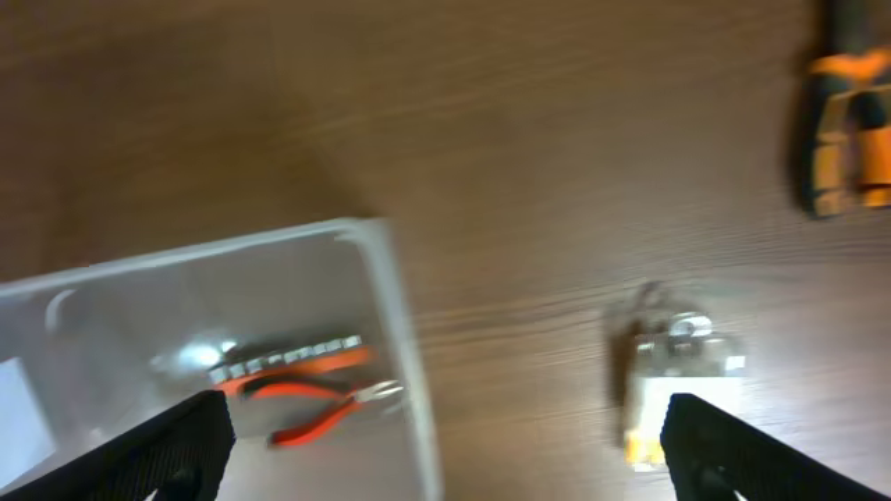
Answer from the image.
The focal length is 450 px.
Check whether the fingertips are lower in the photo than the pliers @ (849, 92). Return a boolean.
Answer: True.
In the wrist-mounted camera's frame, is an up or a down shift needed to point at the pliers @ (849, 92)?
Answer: Up.
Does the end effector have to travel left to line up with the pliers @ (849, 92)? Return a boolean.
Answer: False
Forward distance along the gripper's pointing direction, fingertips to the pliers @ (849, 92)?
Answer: 0.226 m.
